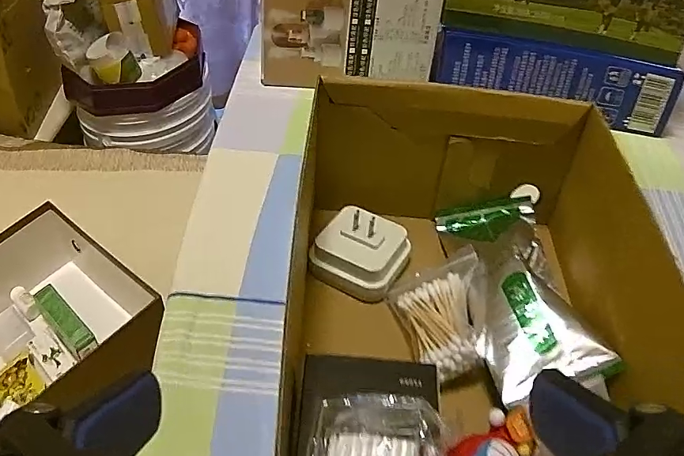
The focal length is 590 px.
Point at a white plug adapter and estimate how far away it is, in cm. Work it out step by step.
Position in the image: (360, 253)
Endpoints: (320, 232), (400, 272)
Span in pixels = √((400 − 320)² + (272 − 232)²) = 89 px
Actual span ≈ 6.6 cm
Distance = focal length × actual span ÷ span in pixels = 590 × 6.6 ÷ 89 = 43.8 cm
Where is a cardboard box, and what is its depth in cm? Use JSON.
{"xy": [347, 6], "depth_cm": 56.4}
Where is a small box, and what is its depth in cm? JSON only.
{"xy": [632, 92], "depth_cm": 59.4}
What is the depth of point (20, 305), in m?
0.697
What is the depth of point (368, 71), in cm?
61.9
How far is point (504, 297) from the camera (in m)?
0.388
